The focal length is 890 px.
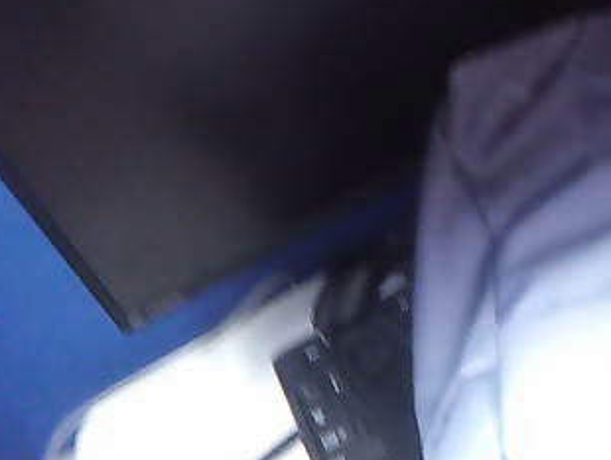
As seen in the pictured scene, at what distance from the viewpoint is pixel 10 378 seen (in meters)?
0.716

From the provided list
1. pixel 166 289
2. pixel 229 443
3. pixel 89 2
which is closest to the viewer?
pixel 89 2

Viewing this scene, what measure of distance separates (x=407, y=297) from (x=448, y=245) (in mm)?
119

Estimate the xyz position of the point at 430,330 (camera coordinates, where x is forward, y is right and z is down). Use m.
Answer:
(0.472, 0.066, 0.053)

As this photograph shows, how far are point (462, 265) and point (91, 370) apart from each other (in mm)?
371

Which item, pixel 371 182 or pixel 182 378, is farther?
pixel 182 378

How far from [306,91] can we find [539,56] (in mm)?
130

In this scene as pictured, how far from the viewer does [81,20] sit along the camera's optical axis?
431 millimetres

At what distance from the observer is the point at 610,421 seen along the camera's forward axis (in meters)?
0.353

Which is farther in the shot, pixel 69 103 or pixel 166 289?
pixel 166 289

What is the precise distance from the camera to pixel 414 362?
47.7 centimetres

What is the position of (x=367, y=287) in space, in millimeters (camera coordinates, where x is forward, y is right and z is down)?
(598, 41, 38)

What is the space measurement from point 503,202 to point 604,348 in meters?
0.121

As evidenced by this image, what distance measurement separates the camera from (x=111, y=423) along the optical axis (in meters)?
0.711

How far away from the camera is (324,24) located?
0.468 metres

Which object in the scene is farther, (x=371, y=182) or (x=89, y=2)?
(x=371, y=182)

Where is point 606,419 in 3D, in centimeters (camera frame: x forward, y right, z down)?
(35.4, 12.0, 7.6)

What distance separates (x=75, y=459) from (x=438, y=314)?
0.404m

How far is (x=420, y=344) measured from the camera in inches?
18.72

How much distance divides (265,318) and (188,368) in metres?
0.069

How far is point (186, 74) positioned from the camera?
0.462 metres

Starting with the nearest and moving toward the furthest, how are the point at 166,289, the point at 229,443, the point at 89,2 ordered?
the point at 89,2, the point at 166,289, the point at 229,443

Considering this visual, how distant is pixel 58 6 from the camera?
42.4 centimetres
